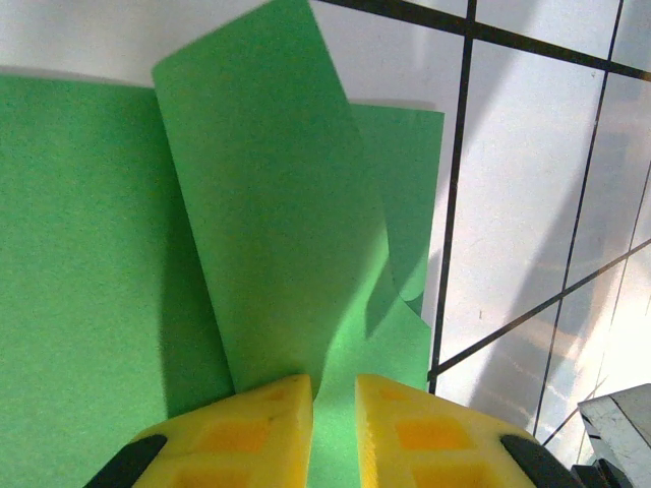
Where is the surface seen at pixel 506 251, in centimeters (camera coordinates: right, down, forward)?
(6.5, 0.2, 14.2)

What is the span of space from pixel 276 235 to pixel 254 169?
0.042 ft

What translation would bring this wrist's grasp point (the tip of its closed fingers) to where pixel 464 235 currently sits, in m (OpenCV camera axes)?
(0.041, -0.038, 0.028)

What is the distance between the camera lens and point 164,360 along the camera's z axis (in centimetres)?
7.0

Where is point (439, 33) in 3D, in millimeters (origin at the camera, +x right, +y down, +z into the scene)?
(27, -50, 94)

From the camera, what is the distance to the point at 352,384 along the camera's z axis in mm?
100

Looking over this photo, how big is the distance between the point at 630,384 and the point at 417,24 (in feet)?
1.37

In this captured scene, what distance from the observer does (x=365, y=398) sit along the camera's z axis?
78 mm

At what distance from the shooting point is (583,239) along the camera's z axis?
0.19 meters

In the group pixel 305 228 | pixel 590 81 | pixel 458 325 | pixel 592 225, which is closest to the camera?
pixel 305 228

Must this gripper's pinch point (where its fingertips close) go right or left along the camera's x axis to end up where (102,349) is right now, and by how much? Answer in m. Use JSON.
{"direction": "left", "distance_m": 0.036}

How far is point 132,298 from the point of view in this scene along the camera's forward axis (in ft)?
0.21

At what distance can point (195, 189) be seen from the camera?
0.06m

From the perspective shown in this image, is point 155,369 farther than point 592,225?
No

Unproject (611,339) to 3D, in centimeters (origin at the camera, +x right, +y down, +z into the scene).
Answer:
(20.0, 6.4, 27.6)

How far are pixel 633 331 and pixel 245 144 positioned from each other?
0.37 m

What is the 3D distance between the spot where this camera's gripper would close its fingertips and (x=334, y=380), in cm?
0.3

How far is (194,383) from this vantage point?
75 millimetres

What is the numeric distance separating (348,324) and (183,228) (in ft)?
0.15

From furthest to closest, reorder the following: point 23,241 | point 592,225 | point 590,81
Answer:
1. point 592,225
2. point 590,81
3. point 23,241

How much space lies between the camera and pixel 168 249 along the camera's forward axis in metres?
0.07

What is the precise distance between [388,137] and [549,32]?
79 millimetres

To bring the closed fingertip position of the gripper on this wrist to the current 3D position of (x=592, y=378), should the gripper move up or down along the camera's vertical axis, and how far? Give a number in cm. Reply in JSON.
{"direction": "down", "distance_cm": 5.5}

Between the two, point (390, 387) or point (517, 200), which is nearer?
point (390, 387)

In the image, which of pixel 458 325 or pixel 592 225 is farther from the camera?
pixel 592 225

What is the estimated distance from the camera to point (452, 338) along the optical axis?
13.2 centimetres
